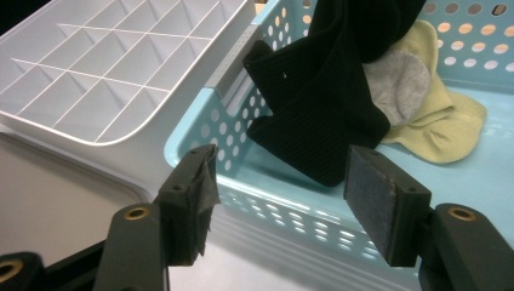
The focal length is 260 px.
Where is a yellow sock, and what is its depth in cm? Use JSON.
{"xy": [443, 127], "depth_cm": 21.3}
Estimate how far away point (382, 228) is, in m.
0.076
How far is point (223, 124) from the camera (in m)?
0.205
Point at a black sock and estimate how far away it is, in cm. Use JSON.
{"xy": [327, 102], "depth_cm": 18.6}
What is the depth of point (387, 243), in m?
0.074
